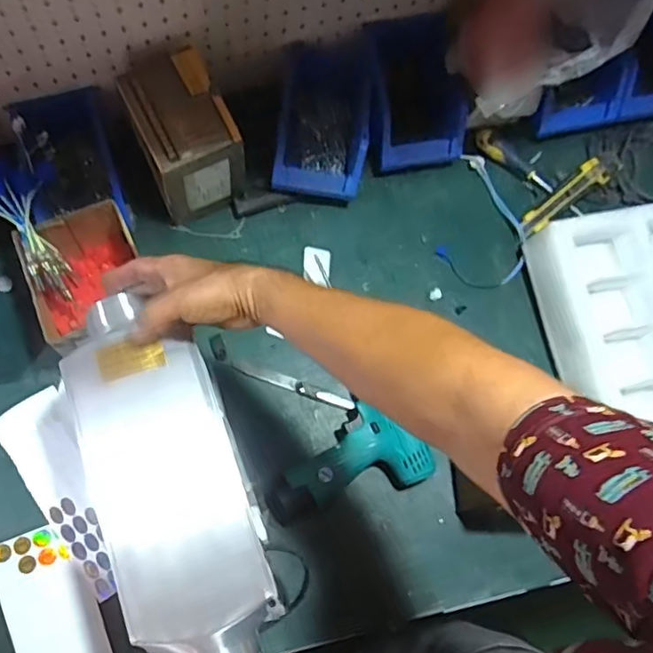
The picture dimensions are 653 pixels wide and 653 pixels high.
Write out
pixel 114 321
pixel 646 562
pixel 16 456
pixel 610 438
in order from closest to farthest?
pixel 646 562 → pixel 610 438 → pixel 114 321 → pixel 16 456

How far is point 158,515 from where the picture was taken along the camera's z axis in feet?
1.601

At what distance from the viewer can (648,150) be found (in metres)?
0.936

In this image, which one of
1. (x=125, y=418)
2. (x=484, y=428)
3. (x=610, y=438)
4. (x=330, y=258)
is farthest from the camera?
(x=330, y=258)

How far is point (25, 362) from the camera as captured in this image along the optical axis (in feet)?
2.414

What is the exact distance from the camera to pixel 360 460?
695 millimetres

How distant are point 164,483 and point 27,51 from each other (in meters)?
0.558

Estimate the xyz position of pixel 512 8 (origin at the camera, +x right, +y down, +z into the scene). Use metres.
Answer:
(0.208, -0.363, 0.783)

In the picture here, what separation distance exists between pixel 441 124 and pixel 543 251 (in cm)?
22.6

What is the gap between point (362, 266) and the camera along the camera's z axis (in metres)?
0.832

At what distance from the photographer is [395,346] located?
1.359 ft

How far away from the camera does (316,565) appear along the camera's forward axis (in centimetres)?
66.7

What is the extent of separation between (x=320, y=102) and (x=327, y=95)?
0.044ft

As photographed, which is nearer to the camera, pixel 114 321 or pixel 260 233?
pixel 114 321

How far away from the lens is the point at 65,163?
0.780m

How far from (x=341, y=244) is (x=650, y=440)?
586mm

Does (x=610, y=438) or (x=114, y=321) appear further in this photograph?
(x=114, y=321)

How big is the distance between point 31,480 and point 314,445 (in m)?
0.363

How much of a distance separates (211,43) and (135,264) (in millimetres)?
378

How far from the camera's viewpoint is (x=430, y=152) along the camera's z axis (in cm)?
86.8

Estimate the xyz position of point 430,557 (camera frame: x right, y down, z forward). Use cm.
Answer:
(12.7, 29.2, 71.2)

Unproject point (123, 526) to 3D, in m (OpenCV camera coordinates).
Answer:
(-0.184, 0.181, 0.484)

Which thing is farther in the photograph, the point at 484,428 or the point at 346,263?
the point at 346,263
